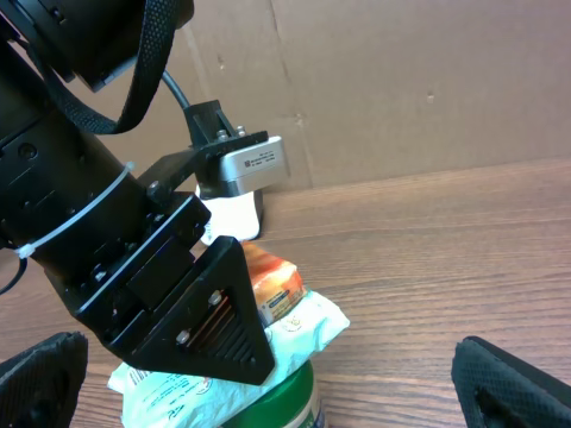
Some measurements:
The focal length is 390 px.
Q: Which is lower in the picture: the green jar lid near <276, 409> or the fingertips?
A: the green jar lid near <276, 409>
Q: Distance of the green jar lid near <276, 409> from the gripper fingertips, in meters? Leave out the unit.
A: 0.127
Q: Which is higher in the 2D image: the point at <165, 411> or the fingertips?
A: the fingertips
